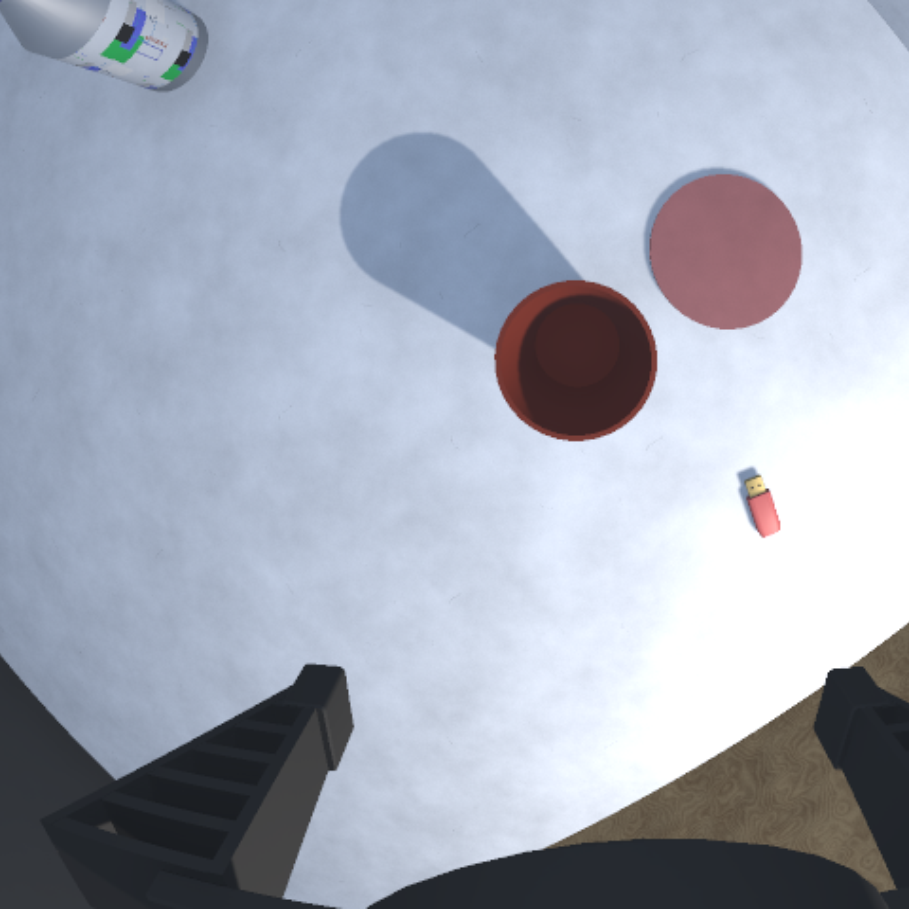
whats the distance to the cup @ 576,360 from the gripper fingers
30.7 cm

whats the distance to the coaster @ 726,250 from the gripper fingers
33.3 cm

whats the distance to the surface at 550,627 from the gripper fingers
35.2 cm

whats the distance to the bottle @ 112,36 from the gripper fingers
42.9 cm

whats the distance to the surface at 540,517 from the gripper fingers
32.1 cm

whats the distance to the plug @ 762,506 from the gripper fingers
33.0 cm

